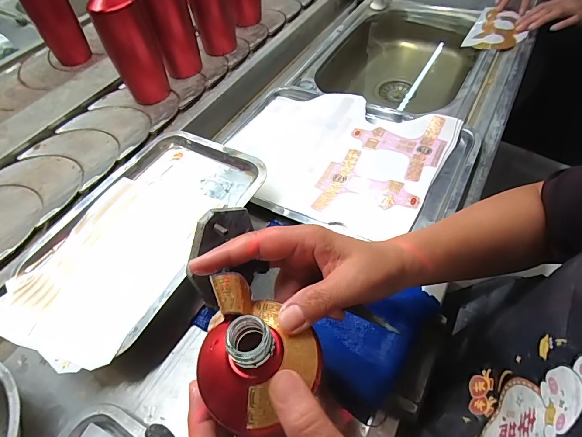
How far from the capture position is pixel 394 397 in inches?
12.26

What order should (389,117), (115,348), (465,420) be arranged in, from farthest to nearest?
(389,117)
(115,348)
(465,420)

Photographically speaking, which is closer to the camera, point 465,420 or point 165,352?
point 465,420

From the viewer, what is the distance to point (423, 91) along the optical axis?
0.761m

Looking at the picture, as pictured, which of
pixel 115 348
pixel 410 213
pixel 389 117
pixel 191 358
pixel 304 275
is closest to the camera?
pixel 304 275

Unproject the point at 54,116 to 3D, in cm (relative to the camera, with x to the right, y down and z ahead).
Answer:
(-43.6, -18.8, 63.8)

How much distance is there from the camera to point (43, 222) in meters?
0.500

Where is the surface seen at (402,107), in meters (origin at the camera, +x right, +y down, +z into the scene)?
(0.248, -0.247, 0.774)

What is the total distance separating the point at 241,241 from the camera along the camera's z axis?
22.9cm

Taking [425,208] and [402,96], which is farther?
[402,96]

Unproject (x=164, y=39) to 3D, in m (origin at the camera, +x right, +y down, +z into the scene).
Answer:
(-0.240, -0.340, 0.657)

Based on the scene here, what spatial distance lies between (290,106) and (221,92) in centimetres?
13.4

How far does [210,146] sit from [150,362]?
29.9cm

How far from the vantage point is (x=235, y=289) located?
0.216 meters

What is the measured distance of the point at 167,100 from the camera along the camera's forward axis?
668 millimetres

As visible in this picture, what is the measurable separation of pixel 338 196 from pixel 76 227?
0.355 m

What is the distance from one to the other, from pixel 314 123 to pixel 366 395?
1.434 ft

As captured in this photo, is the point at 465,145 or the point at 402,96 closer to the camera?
the point at 465,145

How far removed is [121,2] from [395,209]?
1.752 ft

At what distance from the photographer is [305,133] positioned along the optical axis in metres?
0.588

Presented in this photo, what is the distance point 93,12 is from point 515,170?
1.239m

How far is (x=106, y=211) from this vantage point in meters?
0.468

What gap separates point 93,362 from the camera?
338mm
